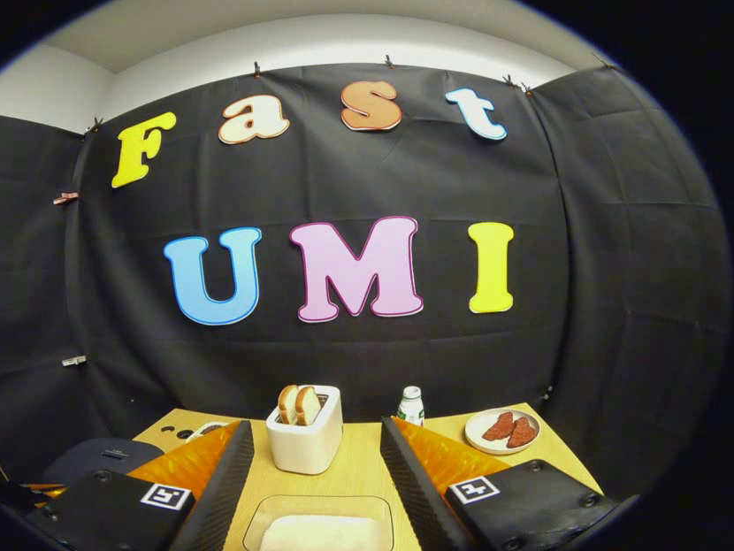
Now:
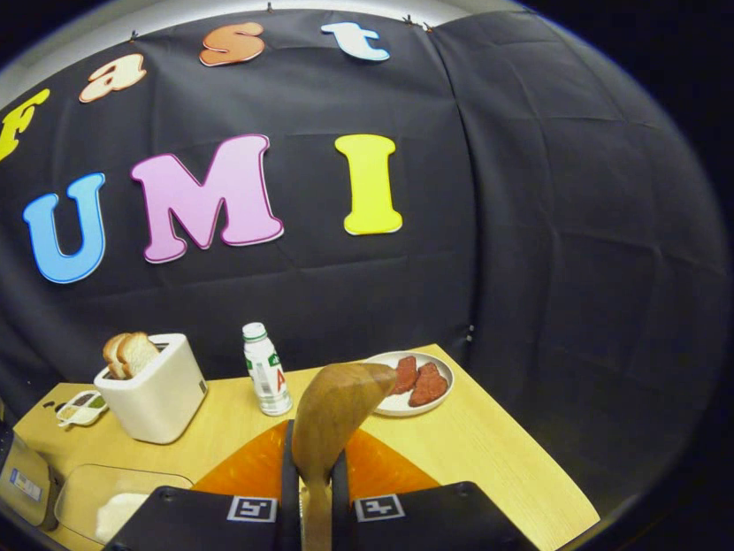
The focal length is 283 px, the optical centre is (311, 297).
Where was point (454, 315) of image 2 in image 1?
[539, 377]
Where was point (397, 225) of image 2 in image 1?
[509, 305]
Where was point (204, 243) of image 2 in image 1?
[355, 311]
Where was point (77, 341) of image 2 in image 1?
[209, 376]
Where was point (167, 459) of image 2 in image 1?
[318, 486]
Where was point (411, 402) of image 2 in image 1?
[509, 445]
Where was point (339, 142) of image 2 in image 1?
[471, 230]
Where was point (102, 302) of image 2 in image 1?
[244, 347]
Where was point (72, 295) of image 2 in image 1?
[211, 336]
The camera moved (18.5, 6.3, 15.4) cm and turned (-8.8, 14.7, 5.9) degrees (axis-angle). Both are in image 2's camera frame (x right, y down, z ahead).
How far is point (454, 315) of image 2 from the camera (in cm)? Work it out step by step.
Same point in image 1: (539, 377)
Lens distortion: too large to triangulate
Estimated depth ≈ 84.9 cm
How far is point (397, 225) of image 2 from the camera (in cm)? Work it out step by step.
Same point in image 1: (509, 305)
Lens distortion: too large to triangulate
Estimated depth ≈ 73.7 cm
